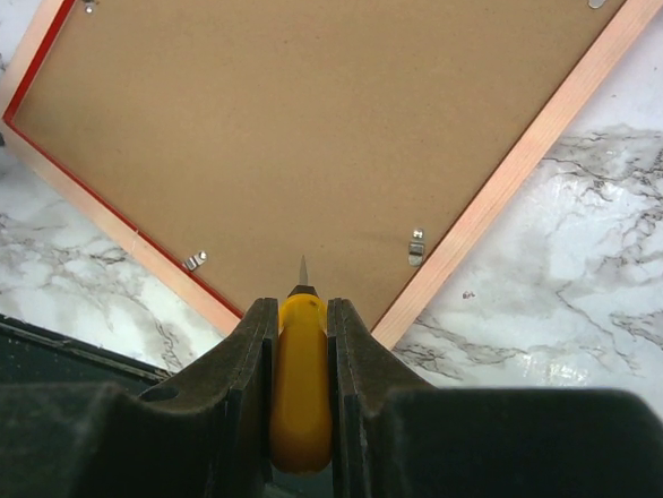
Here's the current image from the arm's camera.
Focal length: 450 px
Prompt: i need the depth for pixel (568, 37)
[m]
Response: 0.25 m

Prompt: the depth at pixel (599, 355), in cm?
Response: 26 cm

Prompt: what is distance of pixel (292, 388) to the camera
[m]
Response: 0.11 m

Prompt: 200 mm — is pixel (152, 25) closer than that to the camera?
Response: no

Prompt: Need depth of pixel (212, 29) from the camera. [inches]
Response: 11 in

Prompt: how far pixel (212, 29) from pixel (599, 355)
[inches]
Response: 12 in

